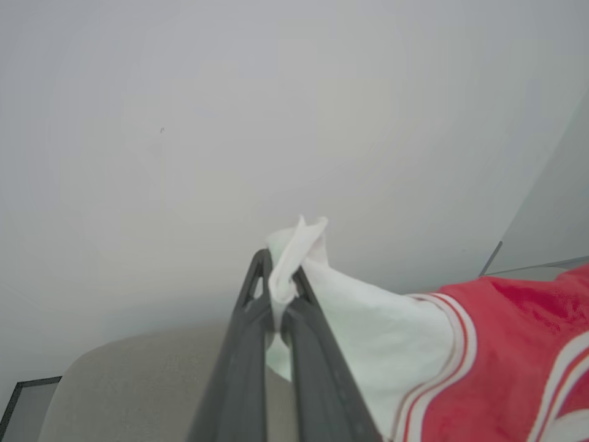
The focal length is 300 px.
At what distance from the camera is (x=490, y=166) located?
22.73 inches

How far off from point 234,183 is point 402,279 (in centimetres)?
49.2

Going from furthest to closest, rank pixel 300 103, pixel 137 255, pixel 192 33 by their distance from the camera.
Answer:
pixel 137 255 → pixel 300 103 → pixel 192 33

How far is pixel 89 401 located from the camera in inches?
17.54

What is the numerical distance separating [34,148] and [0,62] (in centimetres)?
11.3

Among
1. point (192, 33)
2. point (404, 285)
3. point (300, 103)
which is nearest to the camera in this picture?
point (192, 33)

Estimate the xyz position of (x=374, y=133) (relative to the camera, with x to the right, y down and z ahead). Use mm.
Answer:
(127, -139, 482)

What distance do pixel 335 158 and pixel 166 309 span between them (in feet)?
1.592

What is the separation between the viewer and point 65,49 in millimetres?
324

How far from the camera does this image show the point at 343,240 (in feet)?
2.053

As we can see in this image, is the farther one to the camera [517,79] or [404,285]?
[404,285]

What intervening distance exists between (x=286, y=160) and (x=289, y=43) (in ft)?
0.543

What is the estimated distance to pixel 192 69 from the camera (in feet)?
1.208

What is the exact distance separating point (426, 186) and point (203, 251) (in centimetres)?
43.7

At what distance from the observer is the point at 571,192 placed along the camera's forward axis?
0.669 metres

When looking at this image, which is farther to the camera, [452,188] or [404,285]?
[404,285]

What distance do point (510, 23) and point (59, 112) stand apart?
0.624 meters

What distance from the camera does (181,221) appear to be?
51.5cm

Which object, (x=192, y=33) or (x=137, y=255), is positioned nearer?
(x=192, y=33)

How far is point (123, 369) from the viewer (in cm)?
48.3

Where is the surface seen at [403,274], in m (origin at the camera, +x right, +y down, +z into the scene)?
(0.261, 0.128, 0.741)

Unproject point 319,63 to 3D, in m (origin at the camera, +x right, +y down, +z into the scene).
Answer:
(0.034, -0.210, 0.397)

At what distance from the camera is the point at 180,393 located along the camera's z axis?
0.453m
